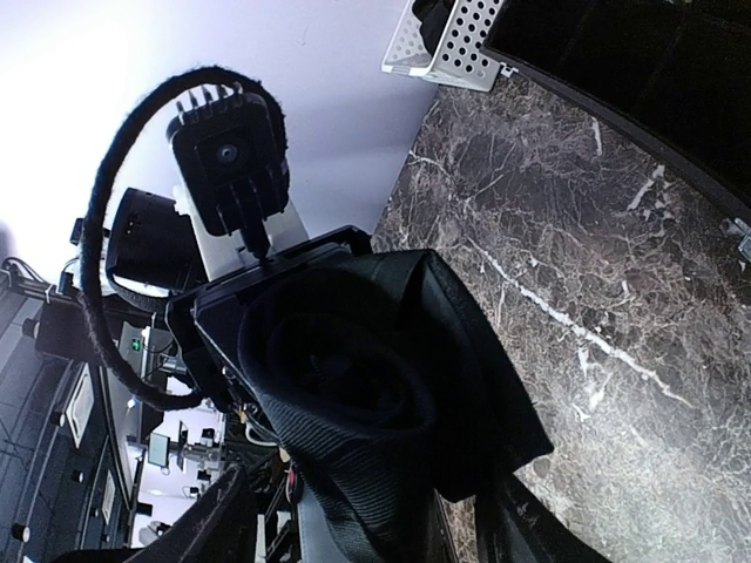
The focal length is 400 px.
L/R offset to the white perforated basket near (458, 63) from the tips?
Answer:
right by 0.10 meters
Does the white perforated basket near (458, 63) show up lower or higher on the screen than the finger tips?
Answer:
higher
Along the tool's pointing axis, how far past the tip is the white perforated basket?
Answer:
0.39 meters
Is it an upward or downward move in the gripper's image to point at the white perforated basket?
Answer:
up
